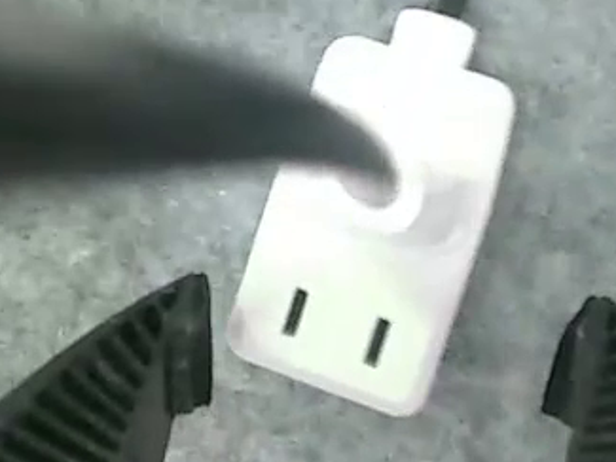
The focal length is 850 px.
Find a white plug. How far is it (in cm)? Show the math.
Pixel: (357, 273)
Endpoints: (317, 387), (444, 16)
Size in the image = √((444 − 317)² + (387 − 16)²) = 392 px
Real size ≈ 5.8 cm
Depth = focal length × real size ÷ size in the image = 850 × 5.8 ÷ 392 = 12.6 cm
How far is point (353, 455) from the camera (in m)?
0.139
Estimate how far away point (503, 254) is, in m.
0.137
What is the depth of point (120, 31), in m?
0.141
